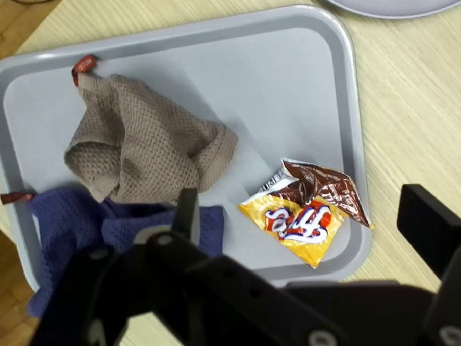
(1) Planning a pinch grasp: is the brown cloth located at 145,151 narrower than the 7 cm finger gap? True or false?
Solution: False
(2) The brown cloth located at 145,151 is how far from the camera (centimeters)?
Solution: 34.7 cm
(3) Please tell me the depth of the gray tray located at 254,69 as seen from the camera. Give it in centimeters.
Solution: 40.1 cm
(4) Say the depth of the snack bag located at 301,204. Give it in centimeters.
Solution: 38.9 cm
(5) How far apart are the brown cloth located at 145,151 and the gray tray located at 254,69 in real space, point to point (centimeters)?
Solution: 14.7 cm
